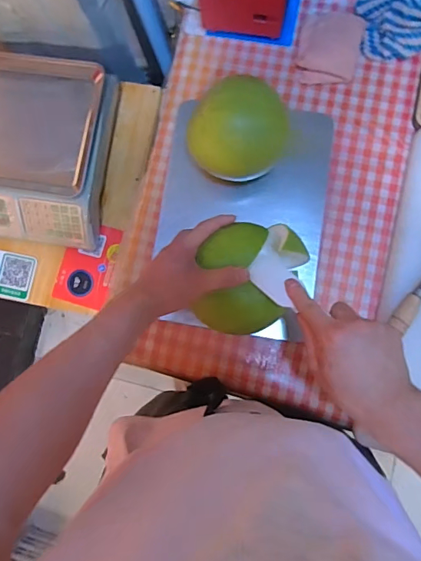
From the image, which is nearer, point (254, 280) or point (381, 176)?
point (254, 280)

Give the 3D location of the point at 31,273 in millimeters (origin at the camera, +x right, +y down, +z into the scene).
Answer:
(-352, -17, 853)

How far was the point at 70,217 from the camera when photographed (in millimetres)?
775

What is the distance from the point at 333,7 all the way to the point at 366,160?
0.250 meters

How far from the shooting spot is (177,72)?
0.685 metres

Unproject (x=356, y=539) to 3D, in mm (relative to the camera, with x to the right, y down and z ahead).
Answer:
(99, 175, 322)

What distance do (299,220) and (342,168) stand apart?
98 millimetres

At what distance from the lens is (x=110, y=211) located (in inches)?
33.16

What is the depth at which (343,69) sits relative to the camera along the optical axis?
653 millimetres

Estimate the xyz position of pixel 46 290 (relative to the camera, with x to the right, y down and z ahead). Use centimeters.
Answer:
(-32.0, 1.5, 85.1)

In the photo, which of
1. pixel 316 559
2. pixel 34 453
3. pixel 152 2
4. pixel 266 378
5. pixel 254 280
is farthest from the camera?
pixel 152 2

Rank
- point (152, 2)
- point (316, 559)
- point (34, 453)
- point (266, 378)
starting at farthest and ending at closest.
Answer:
point (152, 2), point (266, 378), point (34, 453), point (316, 559)

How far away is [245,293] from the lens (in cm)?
50.3

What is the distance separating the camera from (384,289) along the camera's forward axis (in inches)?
24.48

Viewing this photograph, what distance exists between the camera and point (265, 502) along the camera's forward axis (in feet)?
1.152

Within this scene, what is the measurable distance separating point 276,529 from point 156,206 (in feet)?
1.530

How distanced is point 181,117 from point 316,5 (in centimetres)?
27.0

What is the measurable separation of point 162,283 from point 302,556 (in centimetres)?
26.0

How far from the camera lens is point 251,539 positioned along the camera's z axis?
0.317 metres

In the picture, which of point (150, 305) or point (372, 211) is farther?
point (372, 211)

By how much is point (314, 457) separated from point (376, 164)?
42.9 cm

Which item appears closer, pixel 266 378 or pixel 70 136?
pixel 266 378

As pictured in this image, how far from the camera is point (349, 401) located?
423mm
